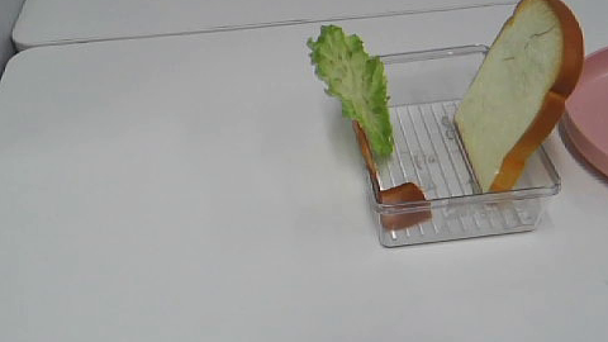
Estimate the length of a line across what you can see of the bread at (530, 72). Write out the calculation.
Physical size: about 13.7 cm
Edge pixels: (475, 175), (566, 6)
Size in the image = sqrt((566 - 475)^2 + (175 - 6)^2) = 192 px
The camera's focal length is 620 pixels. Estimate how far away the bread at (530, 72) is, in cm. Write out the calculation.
Distance = focal length * physical size / size in the image = 620 * 13.7 / 192 = 44.2 cm
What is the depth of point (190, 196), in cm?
51.9
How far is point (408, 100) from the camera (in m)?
0.589
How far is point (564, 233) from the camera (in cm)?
47.9
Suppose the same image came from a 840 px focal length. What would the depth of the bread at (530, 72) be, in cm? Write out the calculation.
Distance = focal length * physical size / size in the image = 840 * 13.7 / 192 = 59.9 cm
